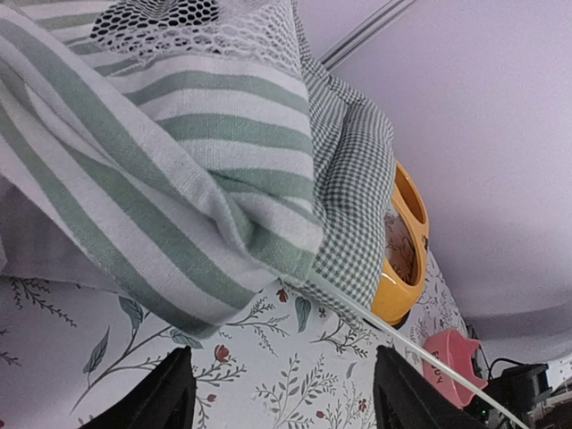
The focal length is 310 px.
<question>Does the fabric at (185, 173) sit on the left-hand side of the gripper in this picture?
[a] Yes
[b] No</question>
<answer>[a] Yes</answer>
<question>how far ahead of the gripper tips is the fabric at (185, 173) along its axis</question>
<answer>0.013 metres</answer>
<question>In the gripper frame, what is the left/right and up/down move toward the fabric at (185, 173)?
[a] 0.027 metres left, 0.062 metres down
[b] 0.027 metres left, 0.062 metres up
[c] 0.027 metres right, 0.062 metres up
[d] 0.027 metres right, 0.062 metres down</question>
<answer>[b] 0.027 metres left, 0.062 metres up</answer>
